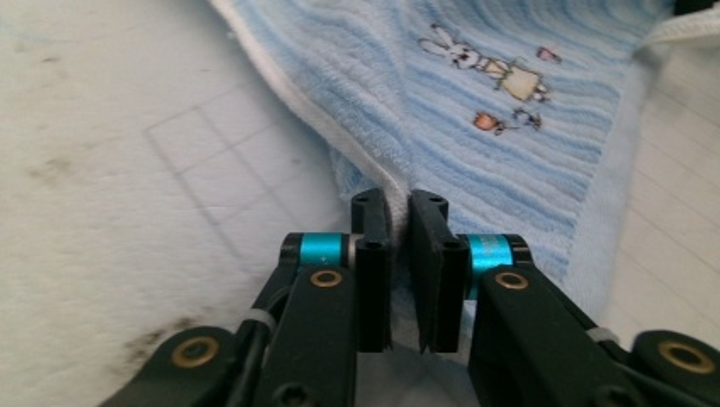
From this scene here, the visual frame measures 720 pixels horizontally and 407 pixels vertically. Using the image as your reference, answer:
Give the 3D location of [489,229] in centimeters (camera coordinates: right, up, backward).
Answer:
(3.8, -0.8, -10.8)

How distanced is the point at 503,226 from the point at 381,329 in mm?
53

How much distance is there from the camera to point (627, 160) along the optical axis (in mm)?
150

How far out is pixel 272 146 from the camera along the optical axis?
13.3 cm

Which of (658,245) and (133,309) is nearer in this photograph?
(133,309)

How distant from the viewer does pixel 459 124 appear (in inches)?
5.77

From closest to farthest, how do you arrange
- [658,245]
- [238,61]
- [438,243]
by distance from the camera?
1. [438,243]
2. [658,245]
3. [238,61]

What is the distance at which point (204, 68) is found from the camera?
0.493 ft

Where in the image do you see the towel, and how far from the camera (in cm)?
(474, 94), 15.7 cm

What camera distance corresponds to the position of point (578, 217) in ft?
0.429

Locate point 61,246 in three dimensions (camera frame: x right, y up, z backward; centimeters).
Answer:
(-8.6, -1.2, -10.5)

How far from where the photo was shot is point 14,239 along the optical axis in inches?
4.12

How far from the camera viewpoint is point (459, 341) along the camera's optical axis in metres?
0.084

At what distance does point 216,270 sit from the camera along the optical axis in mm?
107

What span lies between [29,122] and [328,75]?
4.16 inches

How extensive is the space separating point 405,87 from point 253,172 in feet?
0.216

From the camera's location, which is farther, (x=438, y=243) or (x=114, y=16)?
(x=114, y=16)

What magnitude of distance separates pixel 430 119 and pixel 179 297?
0.105 meters
